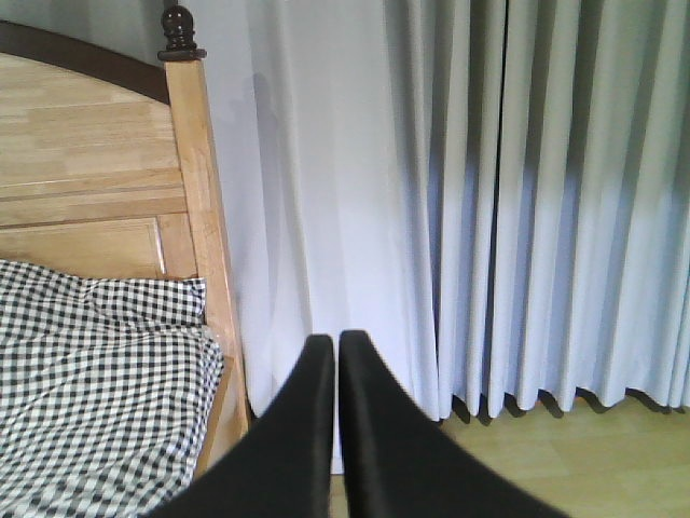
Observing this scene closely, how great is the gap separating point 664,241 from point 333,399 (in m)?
1.59

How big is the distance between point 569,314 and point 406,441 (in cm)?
152.4

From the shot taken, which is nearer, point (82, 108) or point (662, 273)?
point (82, 108)

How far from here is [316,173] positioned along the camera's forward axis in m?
1.18

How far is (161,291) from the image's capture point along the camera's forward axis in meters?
1.11

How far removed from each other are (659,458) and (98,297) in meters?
1.42

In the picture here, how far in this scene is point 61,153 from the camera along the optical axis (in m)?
1.06

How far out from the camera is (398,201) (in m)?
1.22

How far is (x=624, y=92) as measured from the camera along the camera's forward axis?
130.0 centimetres

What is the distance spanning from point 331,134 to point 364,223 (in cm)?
21.6

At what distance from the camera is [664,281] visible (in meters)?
1.45

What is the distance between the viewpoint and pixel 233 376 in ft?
3.83

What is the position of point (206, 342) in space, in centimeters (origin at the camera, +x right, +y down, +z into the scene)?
(-25.6, 21.5, 107.8)

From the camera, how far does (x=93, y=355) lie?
3.105 feet

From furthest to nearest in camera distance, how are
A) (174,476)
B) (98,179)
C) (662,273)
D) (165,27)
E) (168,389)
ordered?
1. (662,273)
2. (98,179)
3. (165,27)
4. (168,389)
5. (174,476)

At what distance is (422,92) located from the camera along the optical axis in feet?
3.99

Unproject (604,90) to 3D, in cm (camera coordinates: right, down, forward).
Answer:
(63.1, -33.9, 126.4)

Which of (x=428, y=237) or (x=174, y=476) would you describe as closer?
(x=174, y=476)

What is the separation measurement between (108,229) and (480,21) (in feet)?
3.05

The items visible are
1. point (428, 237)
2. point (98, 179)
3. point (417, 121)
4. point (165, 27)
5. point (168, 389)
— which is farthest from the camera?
point (428, 237)

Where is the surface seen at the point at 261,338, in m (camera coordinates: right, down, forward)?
(-0.171, 0.242, 1.260)

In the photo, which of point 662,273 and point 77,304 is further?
point 662,273

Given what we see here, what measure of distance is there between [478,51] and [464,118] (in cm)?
15.2
